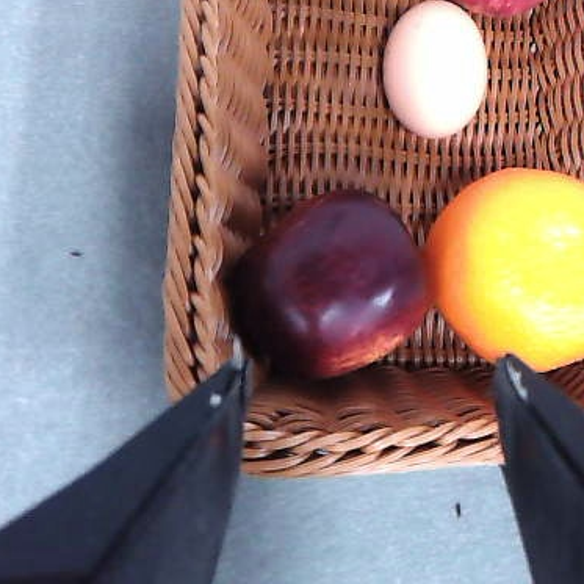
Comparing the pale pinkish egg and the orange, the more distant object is the pale pinkish egg.
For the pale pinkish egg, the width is 0.04 meters.
